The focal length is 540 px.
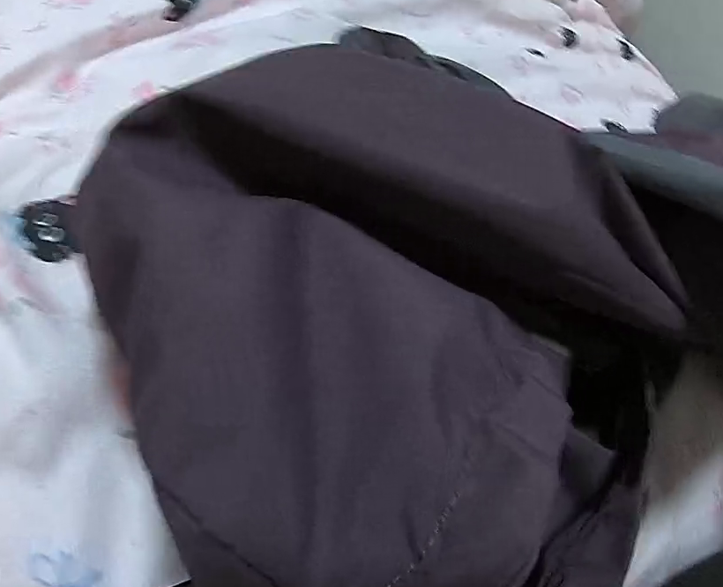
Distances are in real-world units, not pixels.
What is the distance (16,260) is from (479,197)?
5.18 inches

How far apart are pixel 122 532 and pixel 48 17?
31.3cm

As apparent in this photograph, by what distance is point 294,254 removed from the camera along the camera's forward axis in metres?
0.099

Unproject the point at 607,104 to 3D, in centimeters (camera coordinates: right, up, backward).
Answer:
(22.3, 17.1, -43.1)

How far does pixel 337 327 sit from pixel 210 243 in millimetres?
28

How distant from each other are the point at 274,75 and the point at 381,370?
0.206ft

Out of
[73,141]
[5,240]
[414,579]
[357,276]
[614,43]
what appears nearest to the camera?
[414,579]

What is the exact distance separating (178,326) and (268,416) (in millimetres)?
22

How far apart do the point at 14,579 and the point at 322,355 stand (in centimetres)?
9.0

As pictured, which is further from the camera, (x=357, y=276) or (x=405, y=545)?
(x=357, y=276)

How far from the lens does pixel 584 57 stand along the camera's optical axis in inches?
19.48

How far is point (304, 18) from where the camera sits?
0.321 m

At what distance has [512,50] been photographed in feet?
1.368

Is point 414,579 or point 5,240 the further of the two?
point 5,240

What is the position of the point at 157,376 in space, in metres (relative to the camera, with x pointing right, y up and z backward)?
(-0.035, -0.014, -0.087)

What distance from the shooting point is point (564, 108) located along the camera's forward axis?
38.9cm

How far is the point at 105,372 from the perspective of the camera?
126 mm

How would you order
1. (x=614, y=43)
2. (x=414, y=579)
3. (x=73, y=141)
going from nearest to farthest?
(x=414, y=579)
(x=73, y=141)
(x=614, y=43)

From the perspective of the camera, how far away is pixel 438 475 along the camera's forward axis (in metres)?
0.085

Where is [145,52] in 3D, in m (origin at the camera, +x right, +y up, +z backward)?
(-0.110, 0.133, -0.254)

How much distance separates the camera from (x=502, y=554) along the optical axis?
0.077 metres

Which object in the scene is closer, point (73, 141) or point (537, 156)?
point (537, 156)

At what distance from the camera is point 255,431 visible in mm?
84
